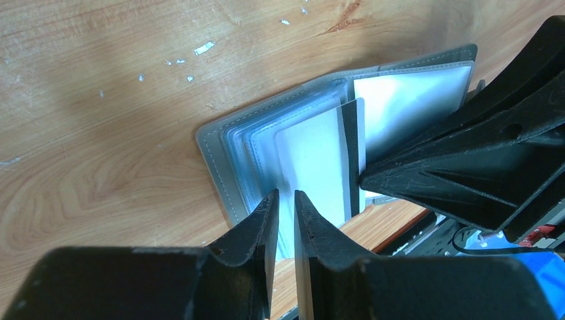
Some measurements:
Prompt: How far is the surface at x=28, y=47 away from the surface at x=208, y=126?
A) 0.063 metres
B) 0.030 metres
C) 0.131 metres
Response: A

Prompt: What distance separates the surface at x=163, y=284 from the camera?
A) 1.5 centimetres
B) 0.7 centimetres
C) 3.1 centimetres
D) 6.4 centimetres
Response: C

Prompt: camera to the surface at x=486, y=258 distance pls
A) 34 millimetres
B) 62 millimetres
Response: A

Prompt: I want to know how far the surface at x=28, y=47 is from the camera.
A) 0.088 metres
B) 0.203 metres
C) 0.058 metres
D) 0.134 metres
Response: A

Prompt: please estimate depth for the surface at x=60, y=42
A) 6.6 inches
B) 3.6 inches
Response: B

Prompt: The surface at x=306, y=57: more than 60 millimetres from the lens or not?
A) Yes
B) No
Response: A

